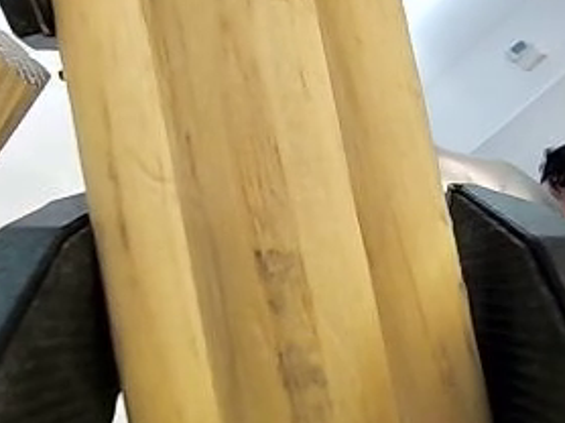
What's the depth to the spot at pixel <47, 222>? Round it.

~8 cm

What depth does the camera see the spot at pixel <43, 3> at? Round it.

~10 cm

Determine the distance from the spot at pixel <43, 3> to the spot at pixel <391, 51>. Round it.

~6 cm

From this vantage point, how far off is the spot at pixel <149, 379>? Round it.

~8 cm

